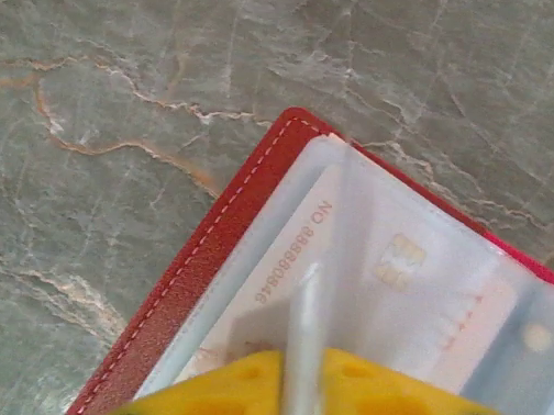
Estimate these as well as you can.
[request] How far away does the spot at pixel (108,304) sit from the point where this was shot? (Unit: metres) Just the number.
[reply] 0.108
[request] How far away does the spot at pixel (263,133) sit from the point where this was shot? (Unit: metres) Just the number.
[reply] 0.112
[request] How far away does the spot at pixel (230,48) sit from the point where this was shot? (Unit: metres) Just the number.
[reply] 0.116
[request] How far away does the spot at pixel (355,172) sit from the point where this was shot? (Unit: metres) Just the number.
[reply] 0.101
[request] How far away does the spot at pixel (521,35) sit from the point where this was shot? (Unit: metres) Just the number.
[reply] 0.110
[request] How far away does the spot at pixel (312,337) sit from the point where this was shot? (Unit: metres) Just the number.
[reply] 0.097
